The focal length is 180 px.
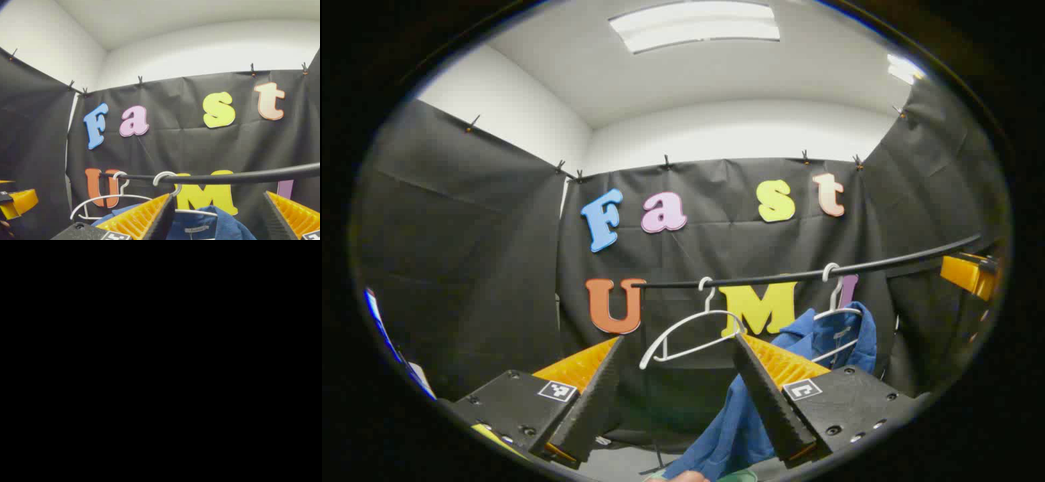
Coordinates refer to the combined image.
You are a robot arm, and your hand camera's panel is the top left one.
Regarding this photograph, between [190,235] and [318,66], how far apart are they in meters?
1.053

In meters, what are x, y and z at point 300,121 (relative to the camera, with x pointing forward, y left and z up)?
(0.700, -0.734, 0.001)

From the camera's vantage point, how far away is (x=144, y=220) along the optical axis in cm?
10.5

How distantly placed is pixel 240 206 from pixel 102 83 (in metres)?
2.239

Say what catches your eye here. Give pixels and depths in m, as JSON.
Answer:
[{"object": "garment", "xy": [188, 222], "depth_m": 0.306}]

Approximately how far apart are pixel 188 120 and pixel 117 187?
0.573 metres

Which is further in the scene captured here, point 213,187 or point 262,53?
point 262,53

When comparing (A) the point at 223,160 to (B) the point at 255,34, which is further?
(B) the point at 255,34

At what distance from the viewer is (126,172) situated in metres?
0.917

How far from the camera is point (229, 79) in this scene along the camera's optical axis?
959 millimetres

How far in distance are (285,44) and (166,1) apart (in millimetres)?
1562

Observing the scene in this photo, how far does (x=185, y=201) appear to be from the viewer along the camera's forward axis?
81.9 centimetres

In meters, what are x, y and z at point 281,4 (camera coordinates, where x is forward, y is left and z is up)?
(1.254, -1.262, 1.667)

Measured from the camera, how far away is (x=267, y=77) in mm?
878

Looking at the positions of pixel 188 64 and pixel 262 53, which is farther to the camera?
pixel 188 64

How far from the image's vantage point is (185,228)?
30.1 cm

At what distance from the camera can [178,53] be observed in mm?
1878

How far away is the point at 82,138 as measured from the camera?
1048mm
